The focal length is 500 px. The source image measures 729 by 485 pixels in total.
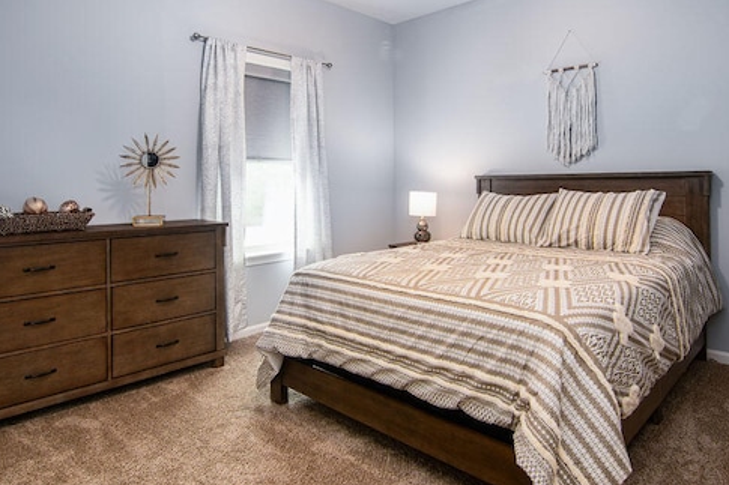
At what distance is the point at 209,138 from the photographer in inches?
129

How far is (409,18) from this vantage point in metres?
4.40

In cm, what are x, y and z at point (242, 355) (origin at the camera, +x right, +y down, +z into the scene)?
(-78, 72, 330)

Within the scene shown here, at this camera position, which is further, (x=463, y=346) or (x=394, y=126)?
(x=394, y=126)

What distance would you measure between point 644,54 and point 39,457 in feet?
12.6

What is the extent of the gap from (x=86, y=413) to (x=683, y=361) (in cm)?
286

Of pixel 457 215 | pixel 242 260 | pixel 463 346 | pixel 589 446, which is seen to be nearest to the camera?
pixel 589 446

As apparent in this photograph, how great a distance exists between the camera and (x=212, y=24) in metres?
3.32

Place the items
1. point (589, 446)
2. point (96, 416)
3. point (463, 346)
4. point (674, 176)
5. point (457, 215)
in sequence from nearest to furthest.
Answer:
point (589, 446) < point (463, 346) < point (96, 416) < point (674, 176) < point (457, 215)

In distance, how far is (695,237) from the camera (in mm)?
2905

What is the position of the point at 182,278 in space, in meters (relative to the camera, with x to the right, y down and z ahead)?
(-1.02, 0.20, 2.88)

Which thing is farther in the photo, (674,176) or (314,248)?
(314,248)

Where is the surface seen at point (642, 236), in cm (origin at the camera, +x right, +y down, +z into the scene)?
(152, -3, 268)

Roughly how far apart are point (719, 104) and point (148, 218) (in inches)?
133

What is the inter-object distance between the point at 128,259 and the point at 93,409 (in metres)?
0.74

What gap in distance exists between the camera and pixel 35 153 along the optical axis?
268cm

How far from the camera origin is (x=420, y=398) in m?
1.85

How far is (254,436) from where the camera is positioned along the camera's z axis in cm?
225

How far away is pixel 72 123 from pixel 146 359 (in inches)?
53.3

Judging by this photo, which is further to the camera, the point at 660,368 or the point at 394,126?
the point at 394,126

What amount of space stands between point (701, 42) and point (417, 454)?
2843mm

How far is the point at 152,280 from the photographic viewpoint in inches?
109

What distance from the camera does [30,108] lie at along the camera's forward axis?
104 inches
